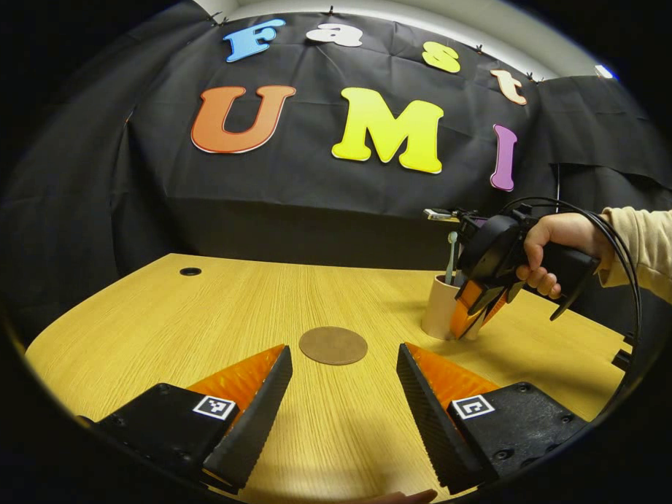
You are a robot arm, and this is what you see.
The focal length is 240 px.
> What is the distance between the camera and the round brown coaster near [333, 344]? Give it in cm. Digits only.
28.0
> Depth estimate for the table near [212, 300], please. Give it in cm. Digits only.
35.0
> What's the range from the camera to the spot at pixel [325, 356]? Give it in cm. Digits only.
25.3
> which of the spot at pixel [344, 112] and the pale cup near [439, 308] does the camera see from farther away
spot at pixel [344, 112]
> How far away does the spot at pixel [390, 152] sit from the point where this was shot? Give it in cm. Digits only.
61.0
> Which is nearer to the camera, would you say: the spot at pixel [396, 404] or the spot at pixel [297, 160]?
spot at pixel [396, 404]
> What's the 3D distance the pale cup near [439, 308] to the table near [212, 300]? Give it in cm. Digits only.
36.4
